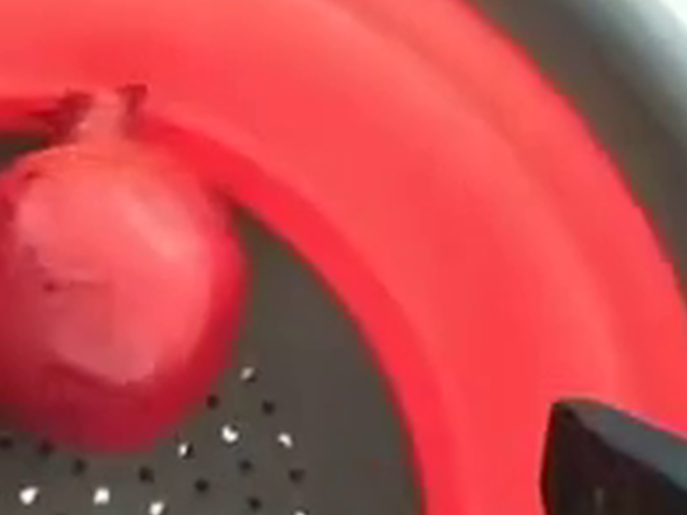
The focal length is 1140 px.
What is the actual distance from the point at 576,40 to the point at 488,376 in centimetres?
5.3

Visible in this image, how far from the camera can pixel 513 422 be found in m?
0.18

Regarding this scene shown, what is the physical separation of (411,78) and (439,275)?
0.03 m

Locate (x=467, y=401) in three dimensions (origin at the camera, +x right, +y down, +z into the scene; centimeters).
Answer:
(1.9, 2.3, 18.4)

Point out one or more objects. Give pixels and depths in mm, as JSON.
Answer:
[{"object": "dark red pomegranate-like fruit", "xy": [103, 278], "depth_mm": 158}]

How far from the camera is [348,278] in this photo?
0.622 ft

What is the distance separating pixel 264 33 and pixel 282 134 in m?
0.02

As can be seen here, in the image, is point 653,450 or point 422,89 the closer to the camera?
point 653,450

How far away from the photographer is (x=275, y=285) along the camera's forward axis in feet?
0.64

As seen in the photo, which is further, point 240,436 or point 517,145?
point 240,436

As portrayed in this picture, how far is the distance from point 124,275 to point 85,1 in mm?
42

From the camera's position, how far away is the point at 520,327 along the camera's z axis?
0.588 feet

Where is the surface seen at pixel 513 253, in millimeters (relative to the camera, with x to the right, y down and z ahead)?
(25, 0, 178)

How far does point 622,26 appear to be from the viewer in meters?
0.16

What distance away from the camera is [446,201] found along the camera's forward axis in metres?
0.18

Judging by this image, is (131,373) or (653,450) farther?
(131,373)

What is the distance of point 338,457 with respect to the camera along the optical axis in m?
0.20

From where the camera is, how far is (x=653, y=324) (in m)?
0.17
